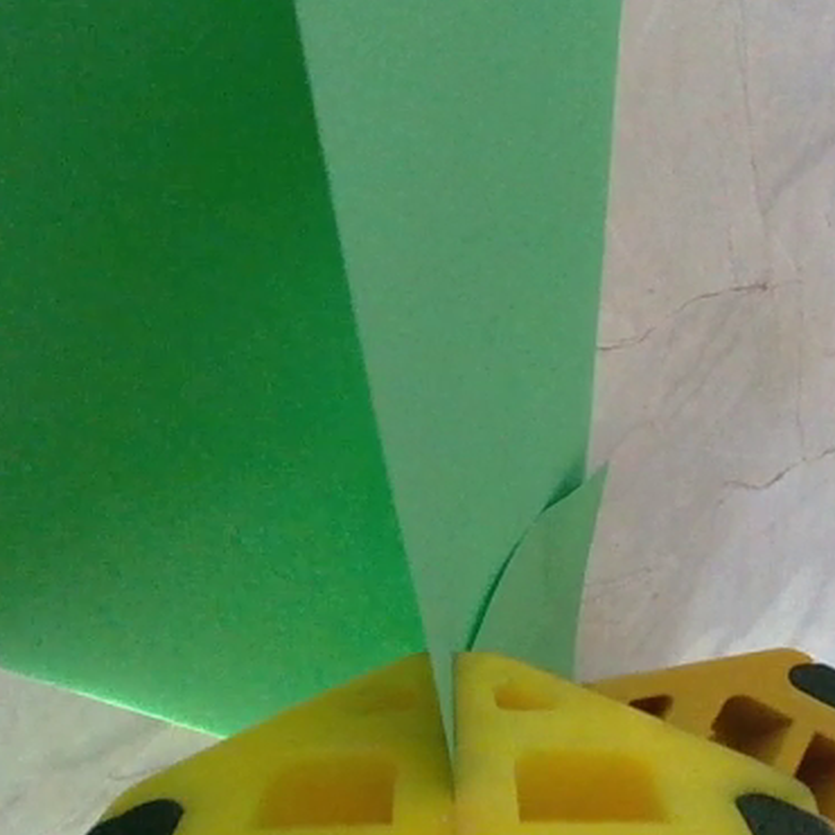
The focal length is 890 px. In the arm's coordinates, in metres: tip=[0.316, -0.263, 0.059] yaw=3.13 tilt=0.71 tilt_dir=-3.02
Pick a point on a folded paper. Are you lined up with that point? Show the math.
Folded paper: at (141, 274)
Going straight down, the gripper lands at: (388, 649)
Error right in the picture ≈ -0.018 m
Error up in the picture ≈ 0.045 m
Picture right, in the arm's axes = (cos(yaw), sin(yaw)) = (cos(3.13), sin(3.13)) = (-1.000, 0.012)
Picture up, in the arm's axes = (-sin(yaw), cos(yaw)) = (-0.012, -1.000)
Move = error right × picture right + error up × picture up = -0.018 × (-1.000, 0.012) + 0.045 × (-0.012, -1.000) = (0.017, -0.045) m
Target = tip + move = (0.316, -0.263) + (0.017, -0.045) = (0.333, -0.308) m
Length of the move = √(0.017² + (-0.045)²) = 0.048 m
Lined up (within 0.02 m)? 0.048 ≥ 0.02, so no
